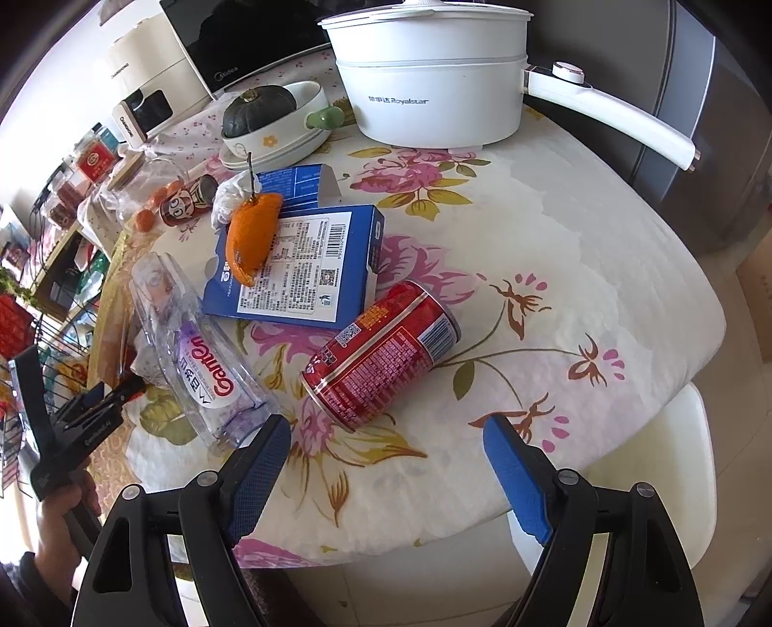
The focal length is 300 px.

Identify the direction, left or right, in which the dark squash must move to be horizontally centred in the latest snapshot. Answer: right
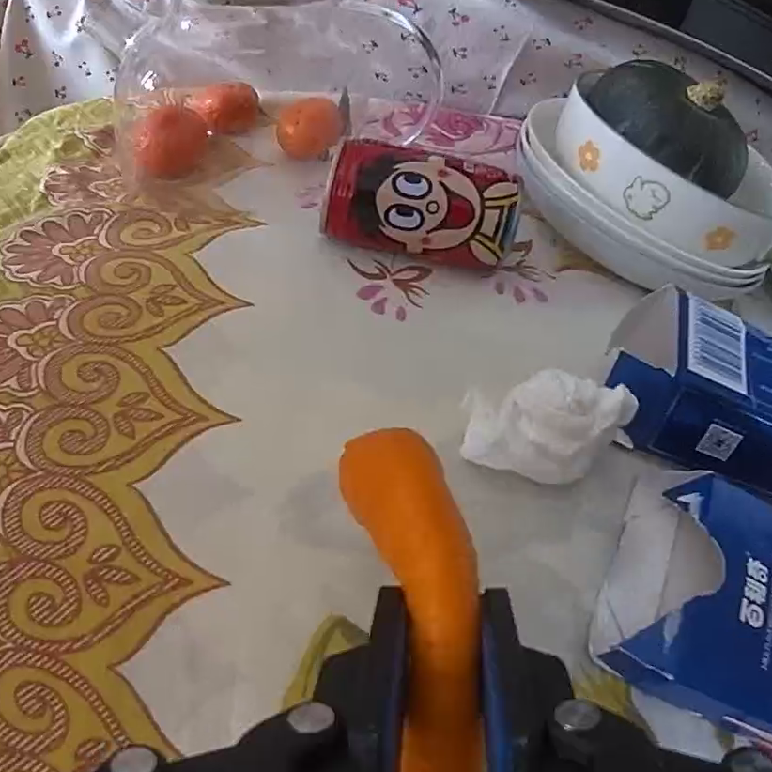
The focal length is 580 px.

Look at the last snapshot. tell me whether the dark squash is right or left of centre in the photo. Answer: right
